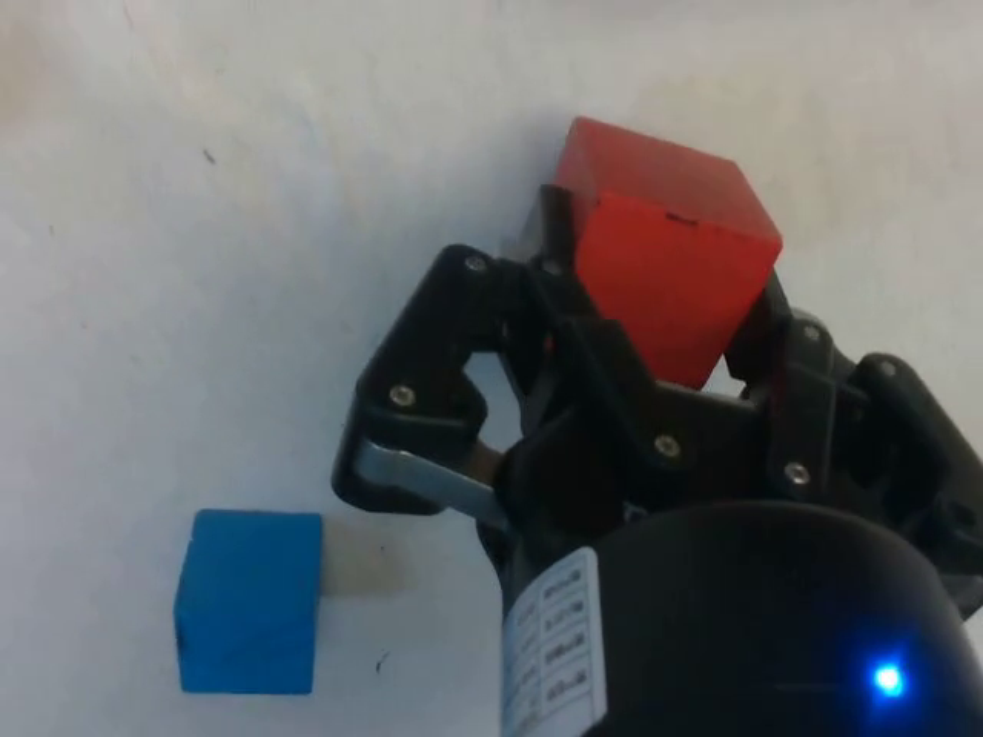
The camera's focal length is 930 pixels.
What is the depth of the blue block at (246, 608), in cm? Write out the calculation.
True size ≈ 6.7 cm
Endpoints: (243, 693), (250, 512)
Size in pixels = √((250 - 243)² + (693 - 512)²) = 181 px
Depth = focal length × true size / size in pixels = 930 × 6.7 / 181 = 34.4 cm
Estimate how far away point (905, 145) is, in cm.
30.0
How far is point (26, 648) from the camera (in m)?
0.405
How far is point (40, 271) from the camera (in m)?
0.300
